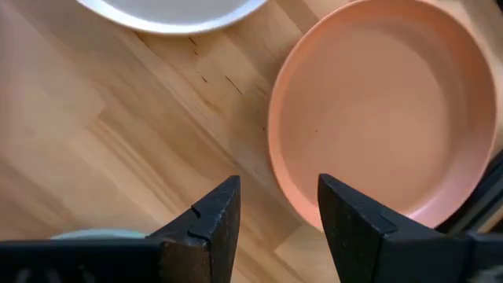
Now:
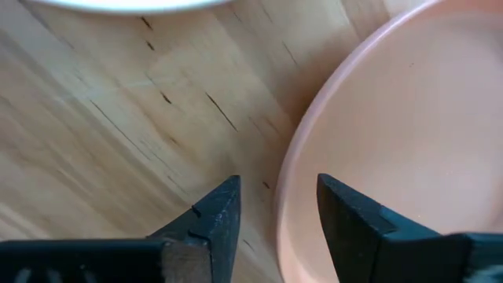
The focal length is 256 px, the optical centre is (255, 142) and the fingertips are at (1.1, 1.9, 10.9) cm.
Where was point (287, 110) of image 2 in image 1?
[270, 82]
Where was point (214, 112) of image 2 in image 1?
[230, 85]
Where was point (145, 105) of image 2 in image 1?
[194, 84]
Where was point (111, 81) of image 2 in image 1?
[177, 73]
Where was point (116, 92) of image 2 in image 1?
[180, 78]
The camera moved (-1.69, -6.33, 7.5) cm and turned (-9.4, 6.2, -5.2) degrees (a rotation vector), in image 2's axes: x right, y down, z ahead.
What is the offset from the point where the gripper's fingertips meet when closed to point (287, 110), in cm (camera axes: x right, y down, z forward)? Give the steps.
Match in image 1: (270, 82)
Lens distortion: small
With the camera's turn undone = (270, 82) rotated by (9.4, -6.2, 5.2) degrees = (250, 36)
Parallax in y = 36 - 110 = -74 px
Pixels from centre = 36 - 142 = -106 px
Depth = (focal length * move down - pixels from centre * move ahead) / parallax = (256 * (-6.33) - (-106) * 7.5) / (-74) = (-1620.48 - (-795)) / (-74) = -825.48 / (-74) = 11.2 cm
Right of the camera = (x - centre x) * depth / focal length = (287 - 255) * 11.2 / 256 = 1.4 cm
Down from the camera = (y - centre y) * depth / focal length = (110 - 142) * 11.2 / 256 = -1.4 cm
From the fingertips = (right, down, depth) - fingertips = (1.4, -1.4, 11.2) - (1.1, 1.9, 10.9) = (0.3, -3.3, 0.3) cm
Would closing now pinch that exact spot? no
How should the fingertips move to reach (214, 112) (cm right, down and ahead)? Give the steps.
Match in image 1: (230, 85)
Lens distortion: small
With the camera's turn undone = (230, 85) rotated by (9.4, -6.2, 5.2) degrees = (207, 34)
Parallax in y = 34 - 112 = -78 px
Pixels from centre = 34 - 142 = -108 px
Depth = (focal length * move down - pixels from centre * move ahead) / parallax = (256 * (-6.33) - (-108) * 7.5) / (-78) = (-1620.48 - (-810)) / (-78) = -810.48 / (-78) = 10.4 cm
Right of the camera = (x - centre x) * depth / focal length = (214 - 255) * 10.4 / 256 = -1.7 cm
Down from the camera = (y - centre y) * depth / focal length = (112 - 142) * 10.4 / 256 = -1.2 cm
From the fingertips = (right, down, depth) - fingertips = (-1.7, -1.2, 10.4) - (1.1, 1.9, 10.9) = (-2.8, -3.1, -0.5) cm
Would closing now pinch that exact spot? no
